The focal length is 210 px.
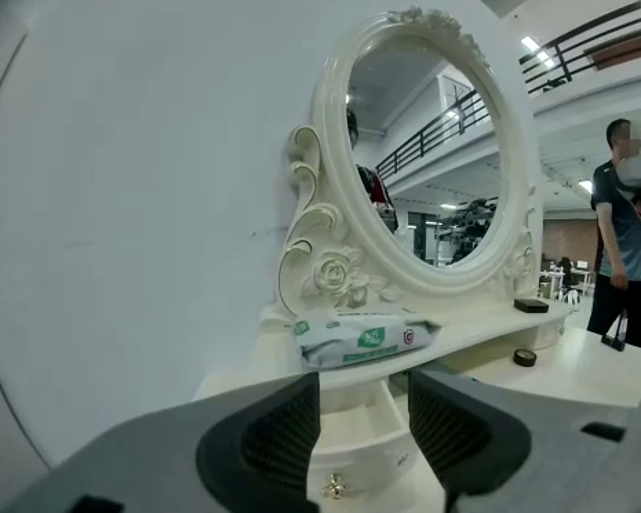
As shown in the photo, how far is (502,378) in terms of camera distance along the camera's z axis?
0.244 m

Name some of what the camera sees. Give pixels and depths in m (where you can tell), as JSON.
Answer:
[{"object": "drawer", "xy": [364, 422], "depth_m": 0.212}, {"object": "person", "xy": [622, 248]}, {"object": "gold knob", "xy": [331, 484]}]

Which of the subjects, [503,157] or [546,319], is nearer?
[546,319]

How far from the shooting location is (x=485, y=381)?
25.1 cm

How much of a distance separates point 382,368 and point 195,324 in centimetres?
30.8

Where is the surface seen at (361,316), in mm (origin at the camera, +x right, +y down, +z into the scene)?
(50, 74, 247)

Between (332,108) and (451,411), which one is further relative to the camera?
(332,108)

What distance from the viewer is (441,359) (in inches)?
13.42

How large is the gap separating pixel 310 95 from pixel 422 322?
396mm

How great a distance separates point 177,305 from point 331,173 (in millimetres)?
331

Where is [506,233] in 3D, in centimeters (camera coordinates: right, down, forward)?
(43.6, -6.4, 37.4)

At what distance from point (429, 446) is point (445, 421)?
0.023 metres

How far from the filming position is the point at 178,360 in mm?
326

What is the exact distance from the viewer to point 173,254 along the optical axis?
1.050 feet

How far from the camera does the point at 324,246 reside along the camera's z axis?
327 mm

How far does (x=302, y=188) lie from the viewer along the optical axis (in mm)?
318

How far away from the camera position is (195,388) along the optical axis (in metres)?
0.332

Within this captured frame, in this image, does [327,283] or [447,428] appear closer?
[447,428]
